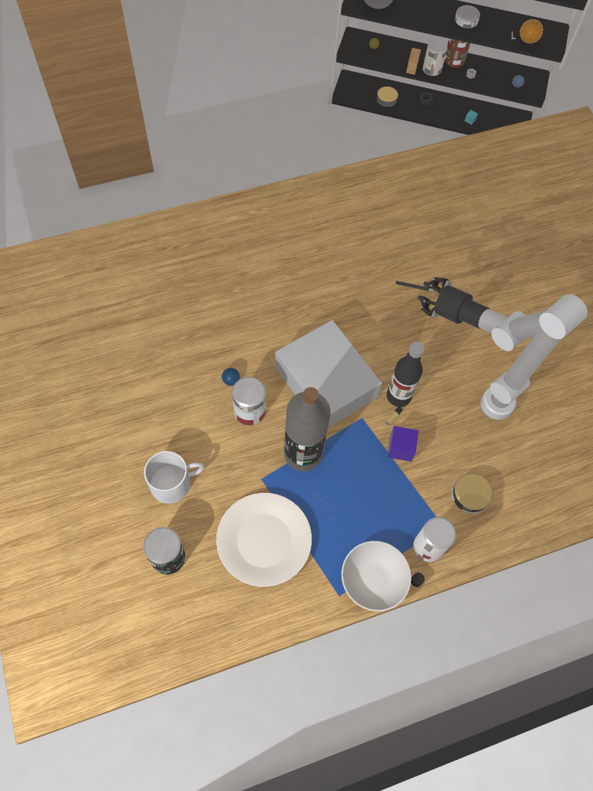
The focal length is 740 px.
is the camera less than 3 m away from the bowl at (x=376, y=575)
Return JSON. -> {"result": true}
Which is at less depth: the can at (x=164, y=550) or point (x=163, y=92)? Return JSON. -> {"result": "can at (x=164, y=550)"}
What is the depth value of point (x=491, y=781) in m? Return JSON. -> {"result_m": 2.0}
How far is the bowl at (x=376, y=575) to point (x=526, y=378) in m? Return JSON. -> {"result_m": 0.5}
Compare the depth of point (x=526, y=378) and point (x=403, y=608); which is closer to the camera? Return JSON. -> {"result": "point (x=526, y=378)"}
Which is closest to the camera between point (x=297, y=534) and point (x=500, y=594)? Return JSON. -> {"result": "point (x=297, y=534)"}
